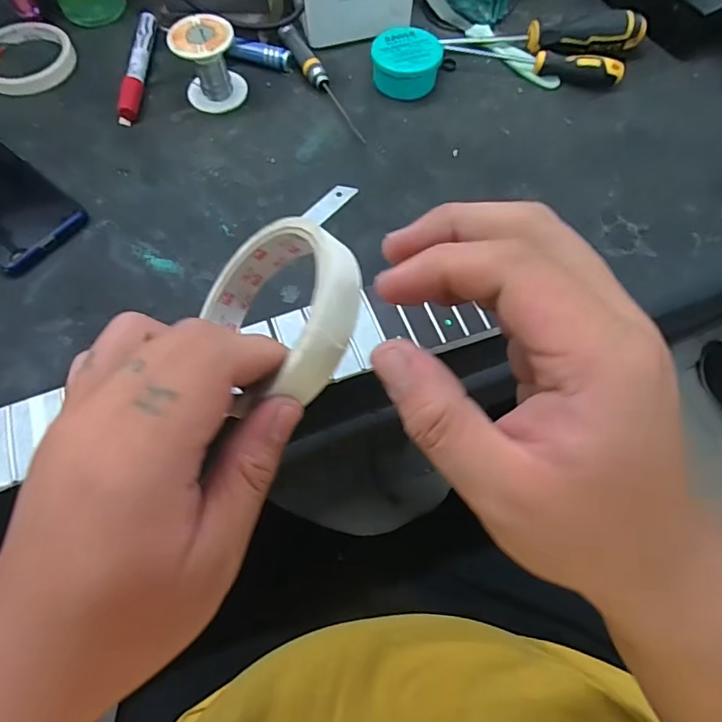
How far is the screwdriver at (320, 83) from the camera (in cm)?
44.7
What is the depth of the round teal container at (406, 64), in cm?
44.5
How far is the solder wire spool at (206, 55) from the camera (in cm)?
43.2
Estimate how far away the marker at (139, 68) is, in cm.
46.1
